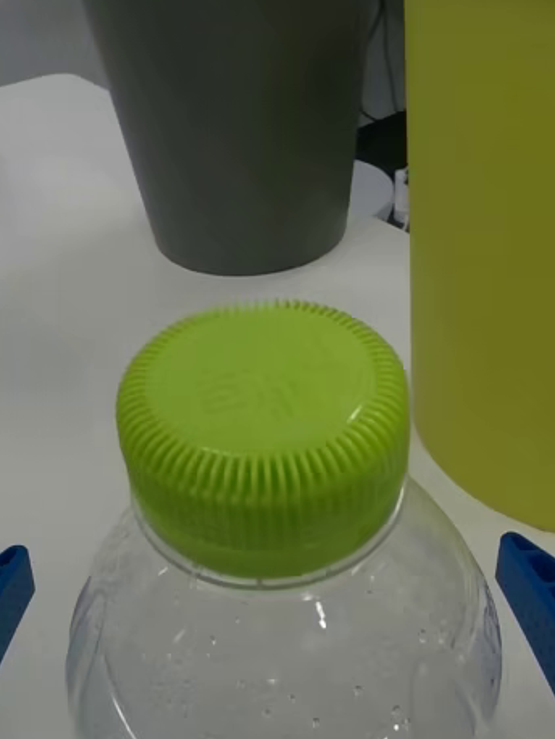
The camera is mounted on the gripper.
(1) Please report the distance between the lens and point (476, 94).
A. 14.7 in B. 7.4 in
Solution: B.
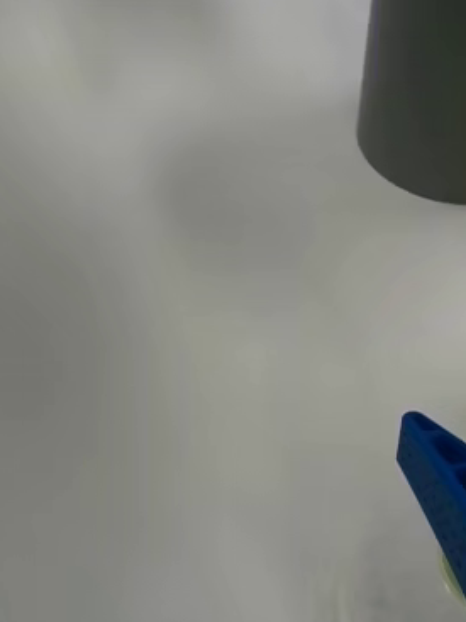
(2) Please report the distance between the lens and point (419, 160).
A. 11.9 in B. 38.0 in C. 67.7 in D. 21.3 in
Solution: D.
